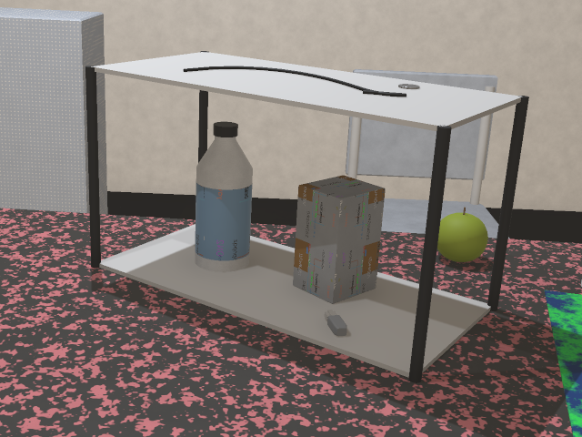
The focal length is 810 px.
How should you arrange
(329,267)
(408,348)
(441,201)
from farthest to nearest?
(329,267) > (408,348) > (441,201)

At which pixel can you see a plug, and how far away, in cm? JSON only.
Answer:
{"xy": [336, 323], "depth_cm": 86.6}

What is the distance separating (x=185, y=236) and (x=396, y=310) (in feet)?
1.11

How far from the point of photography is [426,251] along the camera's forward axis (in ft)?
2.46

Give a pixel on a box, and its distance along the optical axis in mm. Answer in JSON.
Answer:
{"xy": [337, 238], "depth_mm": 913}

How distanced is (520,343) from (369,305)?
6.68 inches

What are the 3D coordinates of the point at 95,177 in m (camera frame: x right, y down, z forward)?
(-0.236, -0.050, 0.978)

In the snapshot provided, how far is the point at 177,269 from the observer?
3.324 ft

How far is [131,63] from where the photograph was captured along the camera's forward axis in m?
0.98

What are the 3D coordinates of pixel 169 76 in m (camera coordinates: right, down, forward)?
(-0.135, -0.159, 0.903)

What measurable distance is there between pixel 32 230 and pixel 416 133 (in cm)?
153.1

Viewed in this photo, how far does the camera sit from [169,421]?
0.70 meters

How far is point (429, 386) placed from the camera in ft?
2.58

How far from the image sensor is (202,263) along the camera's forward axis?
101.7 centimetres

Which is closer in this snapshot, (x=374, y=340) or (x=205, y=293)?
(x=374, y=340)

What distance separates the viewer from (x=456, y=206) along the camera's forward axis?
248.2 centimetres

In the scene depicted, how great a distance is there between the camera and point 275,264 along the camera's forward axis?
3.429 feet

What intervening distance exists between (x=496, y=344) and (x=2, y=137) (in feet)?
4.84
